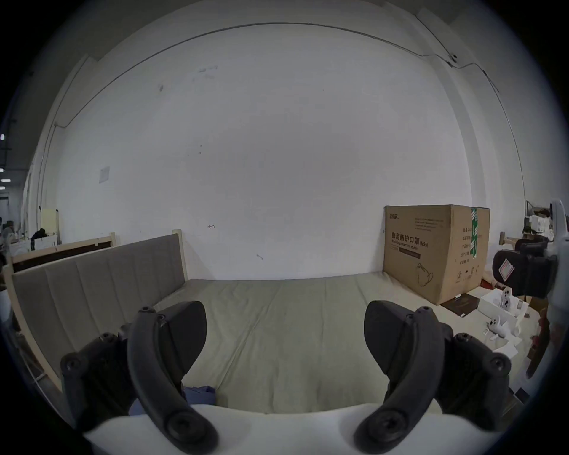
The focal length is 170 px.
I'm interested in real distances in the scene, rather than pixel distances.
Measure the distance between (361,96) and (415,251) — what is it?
1.236m

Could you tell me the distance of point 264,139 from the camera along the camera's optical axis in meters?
1.051

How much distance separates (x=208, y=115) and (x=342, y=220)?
50.58 inches

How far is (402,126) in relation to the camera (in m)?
1.021

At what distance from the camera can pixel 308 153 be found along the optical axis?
3.495ft

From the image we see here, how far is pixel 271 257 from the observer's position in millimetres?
1121

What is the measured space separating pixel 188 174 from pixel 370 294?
1418 mm

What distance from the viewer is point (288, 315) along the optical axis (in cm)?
68.7

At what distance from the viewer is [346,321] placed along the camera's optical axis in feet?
1.966

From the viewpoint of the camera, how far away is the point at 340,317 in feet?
2.089

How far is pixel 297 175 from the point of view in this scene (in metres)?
1.078

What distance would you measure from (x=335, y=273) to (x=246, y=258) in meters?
0.632

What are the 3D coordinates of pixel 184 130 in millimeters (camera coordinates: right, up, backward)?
(-790, 773, -1027)

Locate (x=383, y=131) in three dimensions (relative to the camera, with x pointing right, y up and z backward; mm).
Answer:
(771, 761, -1039)

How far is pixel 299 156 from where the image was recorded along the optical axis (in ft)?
3.499

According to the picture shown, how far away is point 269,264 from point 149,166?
1.279 m

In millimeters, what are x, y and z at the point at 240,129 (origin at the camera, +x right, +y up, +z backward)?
(-318, 702, -1040)

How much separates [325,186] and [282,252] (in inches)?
20.76

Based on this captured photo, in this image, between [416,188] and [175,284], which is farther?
[416,188]
